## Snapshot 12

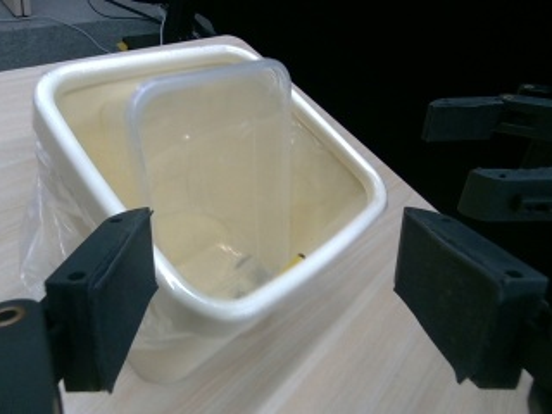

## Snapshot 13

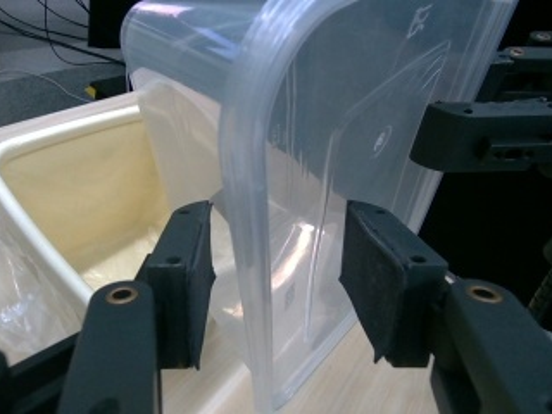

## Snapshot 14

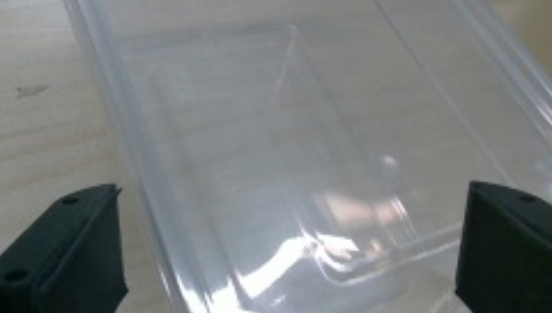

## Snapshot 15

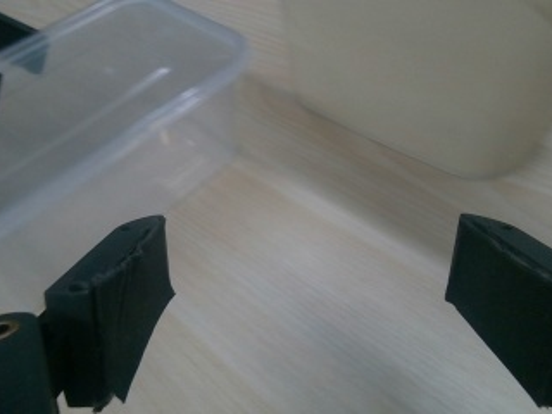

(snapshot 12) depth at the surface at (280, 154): 26 cm
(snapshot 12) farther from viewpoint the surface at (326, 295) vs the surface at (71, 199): the surface at (326, 295)
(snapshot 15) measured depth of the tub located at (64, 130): 23 cm
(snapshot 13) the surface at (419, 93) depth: 14 cm
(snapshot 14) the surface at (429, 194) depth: 20 cm
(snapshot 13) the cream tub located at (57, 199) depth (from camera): 29 cm
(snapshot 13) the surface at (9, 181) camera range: 24 cm
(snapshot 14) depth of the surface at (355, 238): 18 cm
